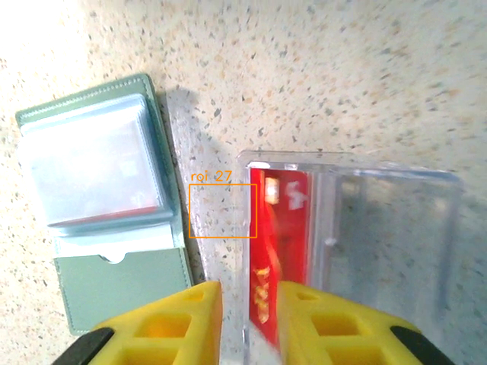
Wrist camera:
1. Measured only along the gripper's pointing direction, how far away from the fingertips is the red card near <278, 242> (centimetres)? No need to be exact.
3
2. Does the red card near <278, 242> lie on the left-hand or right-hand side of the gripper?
right
